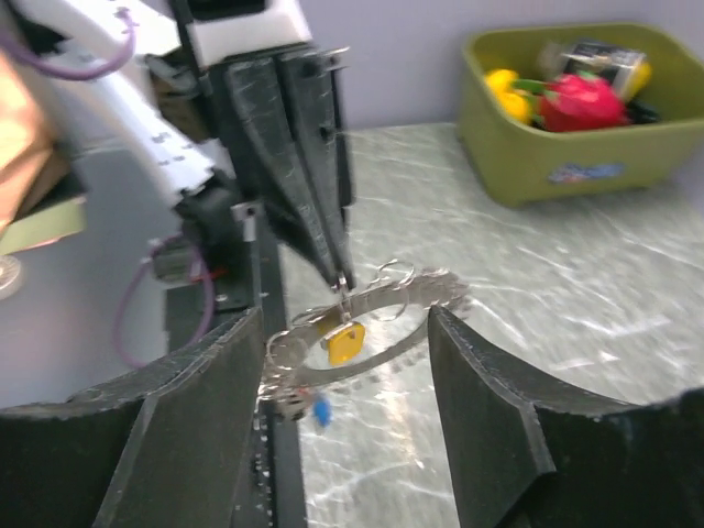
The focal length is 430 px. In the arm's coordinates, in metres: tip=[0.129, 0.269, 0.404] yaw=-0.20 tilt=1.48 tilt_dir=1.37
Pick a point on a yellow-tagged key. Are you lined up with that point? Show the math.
Yellow-tagged key: pixel (343, 343)
Where the gripper would land, going straight down: (347, 483)
Gap right in the picture ≈ -0.002 m
Gap up in the picture ≈ 0.023 m
Picture right, in the arm's axes = (cos(yaw), sin(yaw)) = (cos(-0.20), sin(-0.20)) = (0.980, -0.199)
Picture up, in the arm's axes = (-sin(yaw), cos(yaw)) = (0.199, 0.980)
Move = gap right · picture right + gap up · picture up = -0.002 · (0.980, -0.199) + 0.023 · (0.199, 0.980) = (0.003, 0.023) m
Goal = tip + move = (0.129, 0.269) + (0.003, 0.023) = (0.132, 0.292) m
Length of the move = √(0.003² + 0.023²) = 0.023 m
Lined up (within 0.02 m)? 0.023 ≥ 0.02, so no
